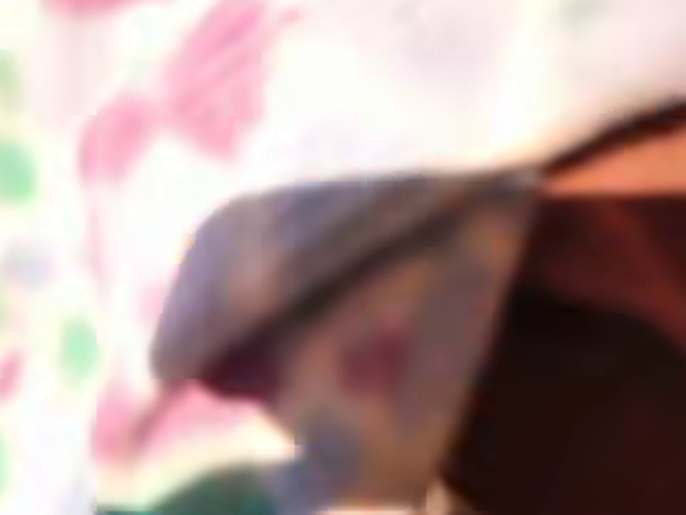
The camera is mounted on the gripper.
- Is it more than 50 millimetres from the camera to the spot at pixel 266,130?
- Yes
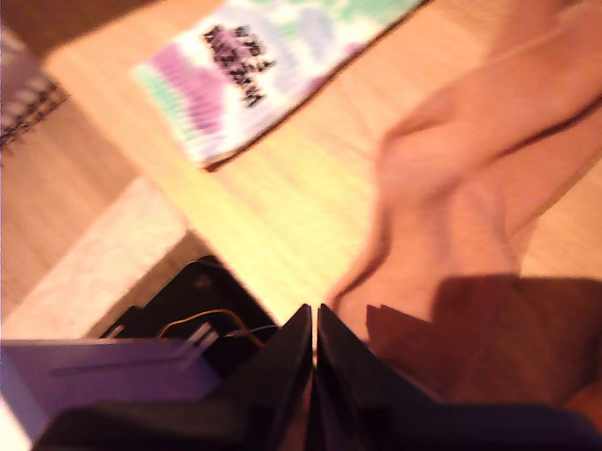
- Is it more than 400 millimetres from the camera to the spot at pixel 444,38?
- No
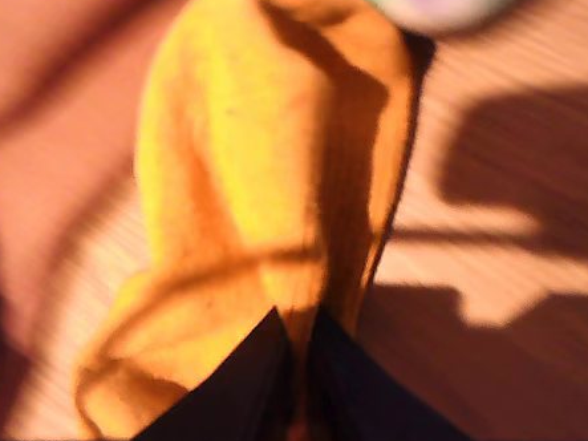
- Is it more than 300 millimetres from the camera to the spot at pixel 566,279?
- No
